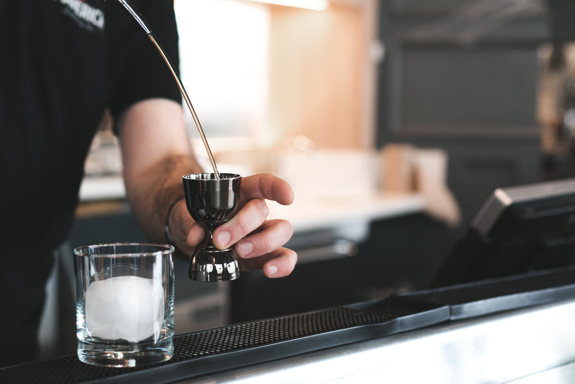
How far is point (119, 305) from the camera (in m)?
0.46
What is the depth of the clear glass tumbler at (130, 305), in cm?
46.6
